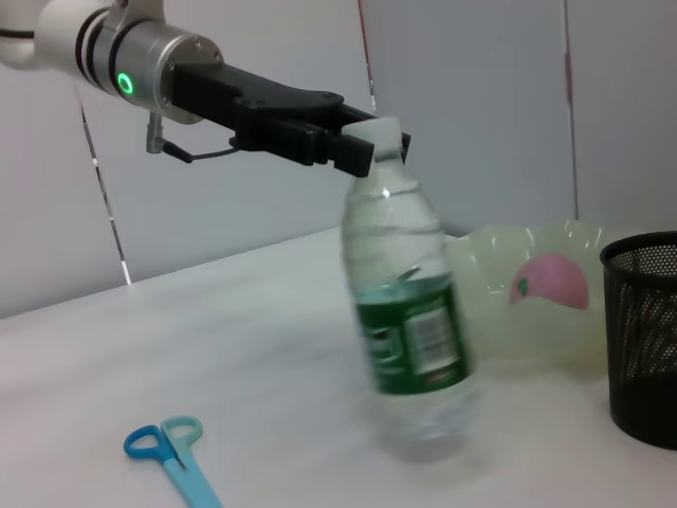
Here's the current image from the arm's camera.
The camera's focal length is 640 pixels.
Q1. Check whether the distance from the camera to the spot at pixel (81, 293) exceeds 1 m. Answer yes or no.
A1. no

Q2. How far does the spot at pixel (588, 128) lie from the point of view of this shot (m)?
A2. approximately 0.60 m

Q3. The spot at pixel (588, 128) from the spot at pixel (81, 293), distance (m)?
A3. approximately 0.65 m

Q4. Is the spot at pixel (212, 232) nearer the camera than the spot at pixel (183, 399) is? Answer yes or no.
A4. no

